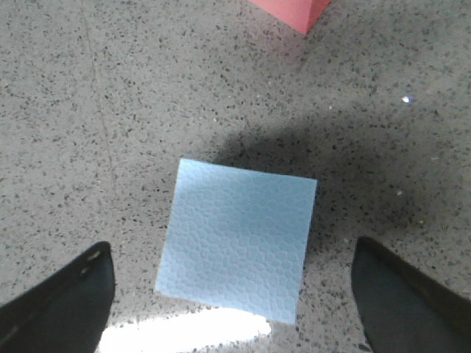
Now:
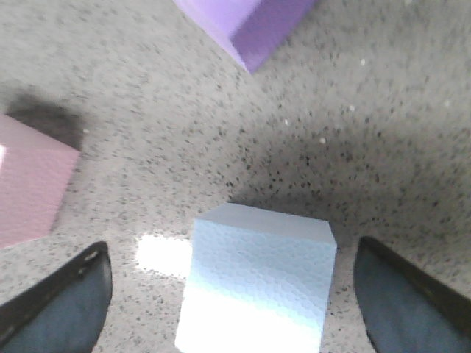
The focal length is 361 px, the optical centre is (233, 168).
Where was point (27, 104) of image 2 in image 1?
out of view
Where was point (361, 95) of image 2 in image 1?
out of view
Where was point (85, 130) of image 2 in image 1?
out of view
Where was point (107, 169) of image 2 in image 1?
out of view
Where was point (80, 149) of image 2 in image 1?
out of view
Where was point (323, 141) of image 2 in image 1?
out of view
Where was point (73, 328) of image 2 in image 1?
on the gripper
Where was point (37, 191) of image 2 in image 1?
out of view
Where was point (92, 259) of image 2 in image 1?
on the gripper
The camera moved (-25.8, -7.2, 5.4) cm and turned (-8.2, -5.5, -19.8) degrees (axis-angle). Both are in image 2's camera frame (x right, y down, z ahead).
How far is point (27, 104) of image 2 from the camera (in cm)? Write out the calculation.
Same point in image 1: out of view, so can't triangulate
Depth ≈ 23.4 cm
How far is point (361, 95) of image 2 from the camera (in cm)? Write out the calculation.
Same point in image 1: out of view, so can't triangulate
Depth ≈ 19.9 cm
